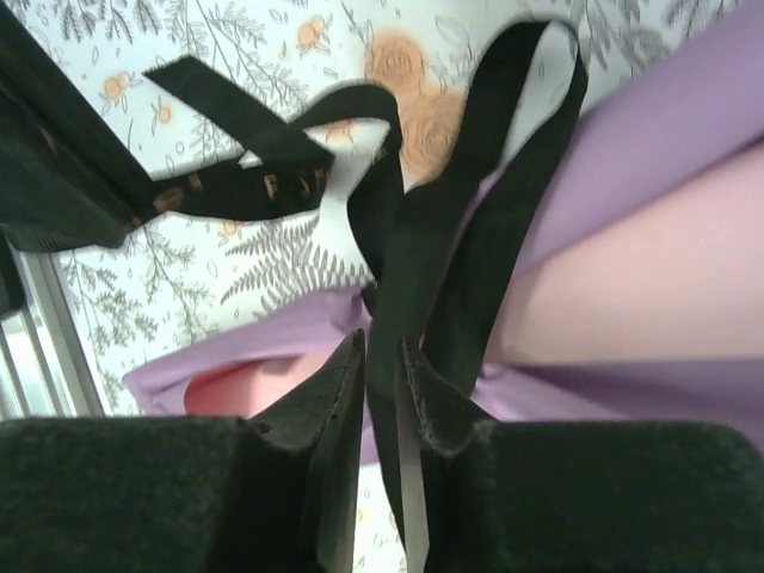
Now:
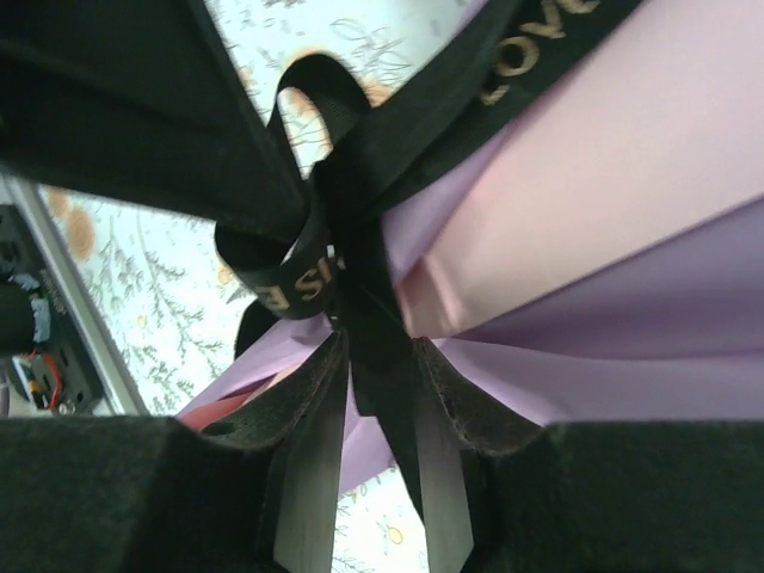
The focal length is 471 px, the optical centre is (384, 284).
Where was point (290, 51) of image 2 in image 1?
[379, 27]
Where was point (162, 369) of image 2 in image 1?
[119, 299]
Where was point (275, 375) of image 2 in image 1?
[301, 356]
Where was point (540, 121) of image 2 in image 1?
[655, 215]
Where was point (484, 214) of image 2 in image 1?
[574, 272]
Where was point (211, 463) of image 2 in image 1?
on the gripper
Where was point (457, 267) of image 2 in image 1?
[532, 309]
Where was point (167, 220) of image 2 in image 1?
[171, 143]
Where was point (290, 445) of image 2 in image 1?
on the gripper
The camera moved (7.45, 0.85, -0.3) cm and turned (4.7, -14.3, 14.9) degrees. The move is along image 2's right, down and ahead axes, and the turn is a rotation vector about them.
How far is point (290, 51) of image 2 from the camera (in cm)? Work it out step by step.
Match in image 1: (379, 27)
Lens distortion: small
Corrected for the turn = (379, 27) rotated by (-4.7, 14.3, -14.9) degrees = (435, 67)
Disparity in x = 435 - 290 = 145 px
Pixels from centre = 435 - 384 = 51 px
Depth = (focal length · move right - pixels from centre · move ahead) / disparity = (471 · 7.45 - 51 · (-0.3)) / 145 = (3508.95 - (-15.3)) / 145 = 3524.25 / 145 = 24.3 cm
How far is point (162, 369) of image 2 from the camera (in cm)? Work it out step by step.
Match in image 1: (119, 299)
Lens distortion: small
Corrected for the turn = (119, 299) rotated by (-4.7, 14.3, -14.9) degrees = (270, 382)
Disparity in x = 270 - 162 = 108 px
Pixels from centre = 270 - 384 = -114 px
Depth = (focal length · move right - pixels from centre · move ahead) / disparity = (471 · 7.45 - (-114) · (-0.3)) / 108 = (3508.95 - 34.2) / 108 = 3474.75 / 108 = 32.2 cm
